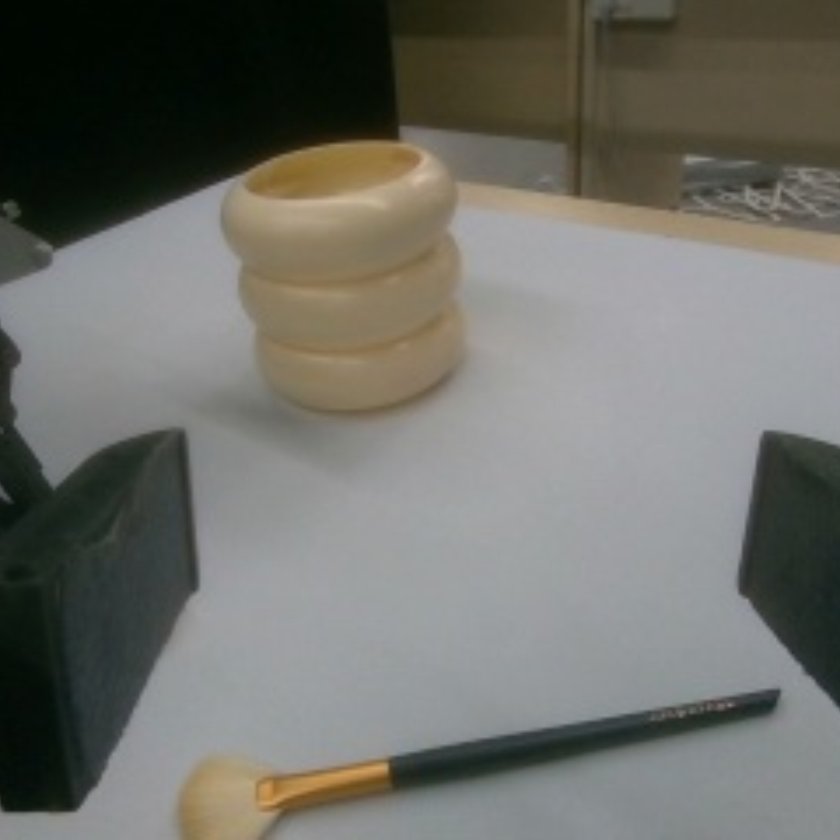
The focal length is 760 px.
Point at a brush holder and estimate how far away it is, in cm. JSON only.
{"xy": [341, 211], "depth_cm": 29.4}
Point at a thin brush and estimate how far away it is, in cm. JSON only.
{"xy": [236, 796], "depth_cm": 19.7}
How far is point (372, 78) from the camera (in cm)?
119.0
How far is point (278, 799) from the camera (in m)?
0.195
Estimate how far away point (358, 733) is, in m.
0.215
